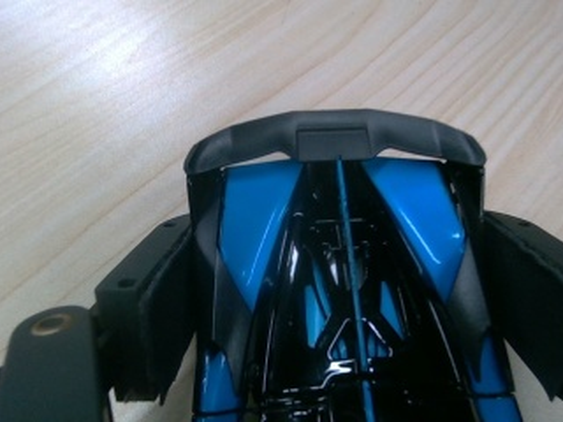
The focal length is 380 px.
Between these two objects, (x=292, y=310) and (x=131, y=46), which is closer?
(x=292, y=310)

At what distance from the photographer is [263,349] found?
0.237 ft

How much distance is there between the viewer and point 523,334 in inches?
2.82

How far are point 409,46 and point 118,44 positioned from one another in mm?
118

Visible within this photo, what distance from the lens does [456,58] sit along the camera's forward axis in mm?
151

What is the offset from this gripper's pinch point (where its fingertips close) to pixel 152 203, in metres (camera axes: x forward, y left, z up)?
(0.009, 0.056, 0.010)

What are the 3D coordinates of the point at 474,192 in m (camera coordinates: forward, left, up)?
(0.080, -0.042, 0.004)

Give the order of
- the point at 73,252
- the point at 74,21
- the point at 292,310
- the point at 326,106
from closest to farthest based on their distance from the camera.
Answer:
1. the point at 292,310
2. the point at 73,252
3. the point at 326,106
4. the point at 74,21

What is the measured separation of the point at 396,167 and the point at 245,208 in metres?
0.03

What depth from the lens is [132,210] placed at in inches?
4.74

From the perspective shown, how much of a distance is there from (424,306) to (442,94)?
0.10 meters

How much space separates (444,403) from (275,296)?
0.04 meters

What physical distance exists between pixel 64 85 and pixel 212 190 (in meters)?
0.10

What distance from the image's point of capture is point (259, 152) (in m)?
0.08

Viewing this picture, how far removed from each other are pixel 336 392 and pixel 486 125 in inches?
4.43

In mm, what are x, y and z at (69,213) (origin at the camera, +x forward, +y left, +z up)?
(120, 65, -1)

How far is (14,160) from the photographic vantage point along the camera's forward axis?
0.427 feet

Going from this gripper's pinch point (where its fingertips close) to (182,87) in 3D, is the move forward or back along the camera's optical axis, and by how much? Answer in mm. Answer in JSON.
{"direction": "forward", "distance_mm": 33}

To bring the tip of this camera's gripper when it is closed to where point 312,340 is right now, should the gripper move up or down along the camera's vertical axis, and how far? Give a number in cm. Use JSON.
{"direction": "down", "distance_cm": 1.7}

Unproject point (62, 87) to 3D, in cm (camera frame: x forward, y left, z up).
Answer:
(14.6, 8.1, 4.6)

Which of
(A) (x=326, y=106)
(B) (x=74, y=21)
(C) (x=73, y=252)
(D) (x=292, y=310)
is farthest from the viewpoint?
(B) (x=74, y=21)

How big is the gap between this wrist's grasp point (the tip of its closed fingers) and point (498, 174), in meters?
0.06

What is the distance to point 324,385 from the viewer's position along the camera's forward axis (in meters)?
0.07

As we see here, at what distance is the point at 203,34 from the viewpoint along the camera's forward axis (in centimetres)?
16.0

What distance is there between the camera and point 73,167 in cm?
12.8

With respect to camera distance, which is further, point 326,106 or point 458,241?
point 326,106

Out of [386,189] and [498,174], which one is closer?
[386,189]
